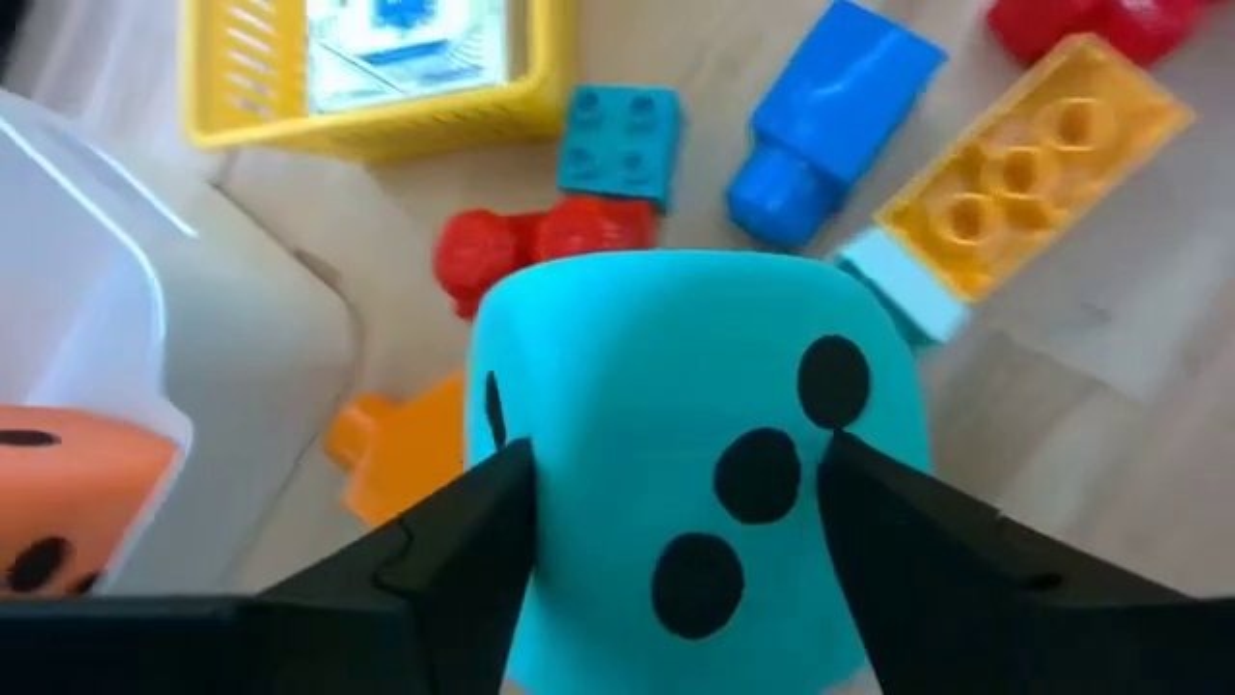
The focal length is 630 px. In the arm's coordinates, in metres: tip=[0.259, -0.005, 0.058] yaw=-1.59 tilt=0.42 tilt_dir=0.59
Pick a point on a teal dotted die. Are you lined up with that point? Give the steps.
Teal dotted die: at (686, 444)
Going straight down, the gripper lands at: (680, 462)
Error right in the picture ≈ 0.004 m
Error up in the picture ≈ 0.005 m
Picture right, in the arm's axes = (cos(yaw), sin(yaw)) = (cos(-1.59), sin(-1.59)) = (-0.019, -1.000)
Picture up, in the arm's axes = (-sin(yaw), cos(yaw)) = (1.000, -0.019)
Move = error right × picture right + error up × picture up = 0.004 × (-0.019, -1.000) + 0.005 × (1.000, -0.019) = (0.005, -0.004) m
Goal = tip + move = (0.259, -0.005) + (0.005, -0.004) = (0.264, -0.009) m
Distance to move = √(0.005² + (-0.004)²) = 0.006 m
Lined up (within 0.02 m)? 0.006 < 0.02, so yes
